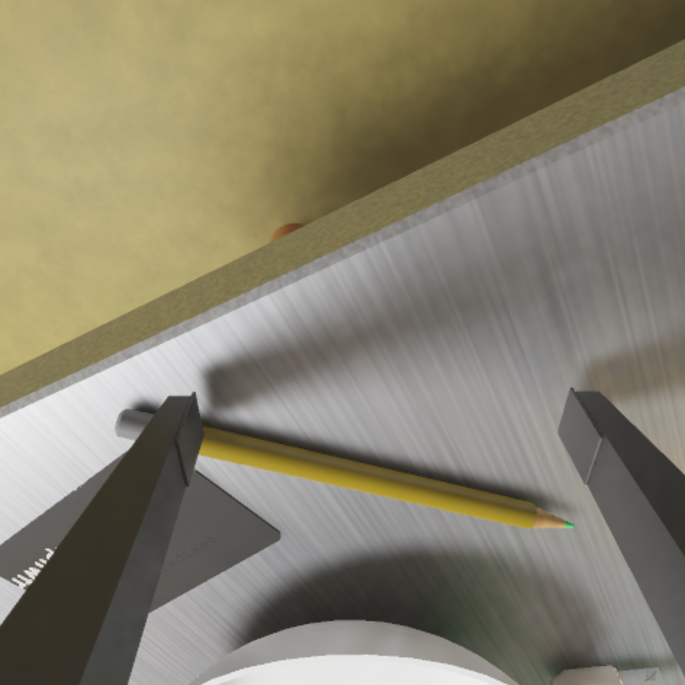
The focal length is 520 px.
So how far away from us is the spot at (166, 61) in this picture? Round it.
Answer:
29 inches
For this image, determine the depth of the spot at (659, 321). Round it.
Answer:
5 inches
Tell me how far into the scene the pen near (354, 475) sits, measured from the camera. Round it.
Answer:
5 inches
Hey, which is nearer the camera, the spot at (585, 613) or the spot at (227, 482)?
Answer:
The spot at (227, 482)
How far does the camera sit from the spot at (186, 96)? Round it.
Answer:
30 inches
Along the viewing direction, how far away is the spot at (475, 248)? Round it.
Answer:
4 inches
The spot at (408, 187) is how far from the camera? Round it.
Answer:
5 inches
